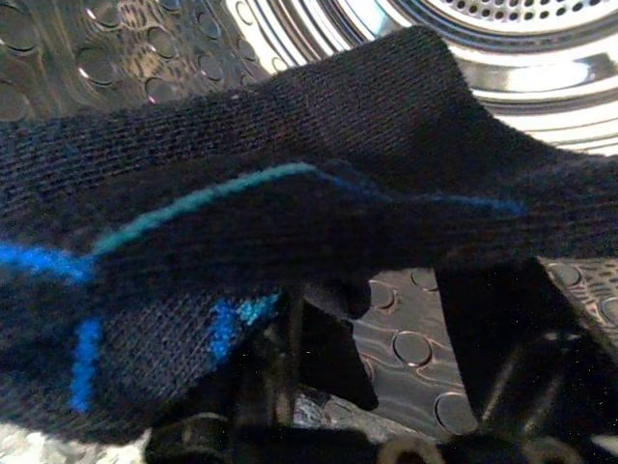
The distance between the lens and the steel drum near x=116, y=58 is 0.263 meters.
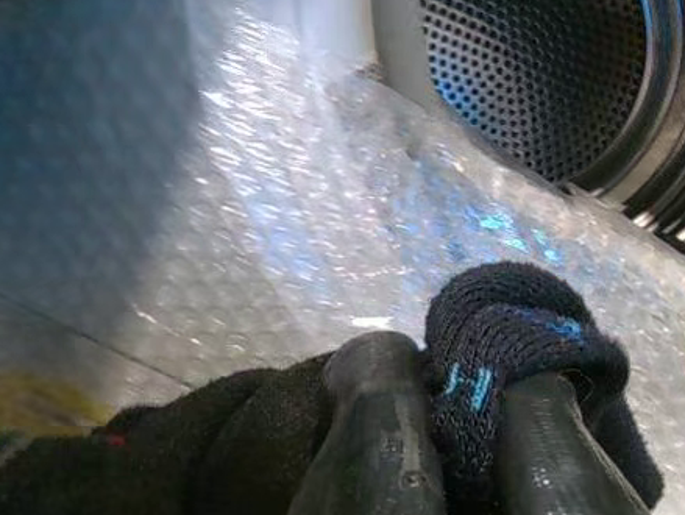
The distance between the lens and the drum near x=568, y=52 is 0.728 meters.
